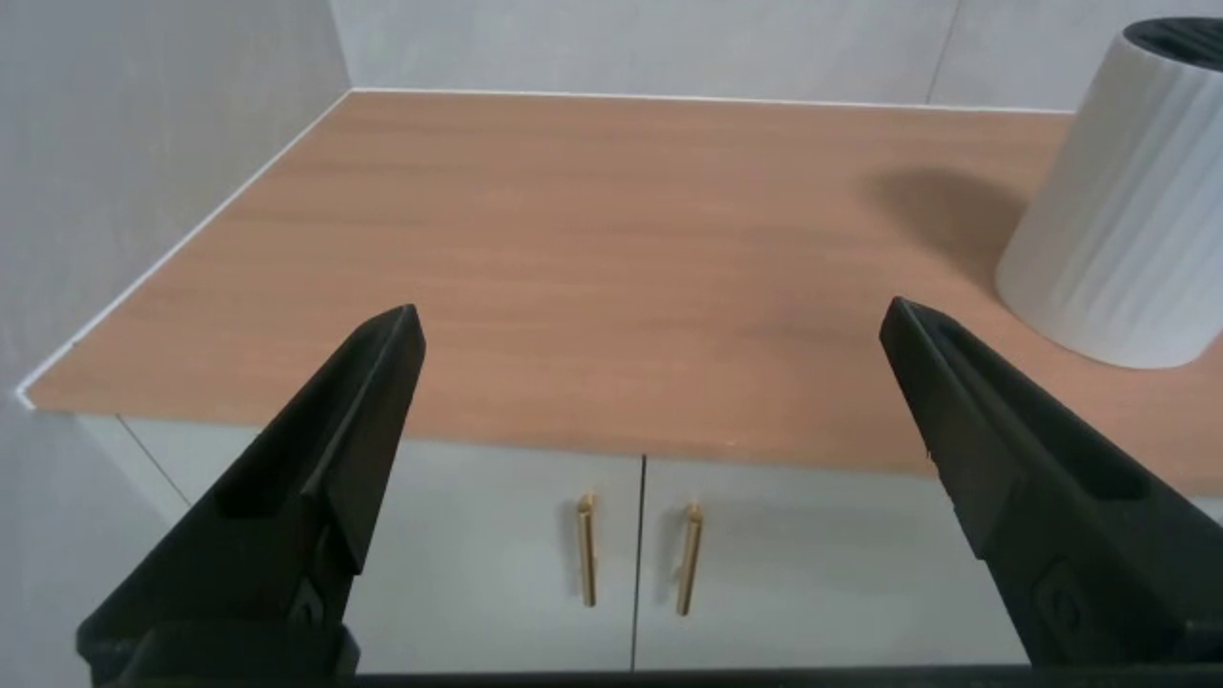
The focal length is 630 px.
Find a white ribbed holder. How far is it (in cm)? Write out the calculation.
Position in the image: (1128, 211)
Edges: (1109, 48), (1109, 364)
Apparent size = 364 − 48 = 316 px
True size ≈ 21.1 cm
Depth = focal length × true size / apparent size = 630 × 21.1 / 316 = 42.1 cm
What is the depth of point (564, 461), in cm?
38.8
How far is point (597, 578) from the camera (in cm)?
54.2
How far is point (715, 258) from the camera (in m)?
0.52
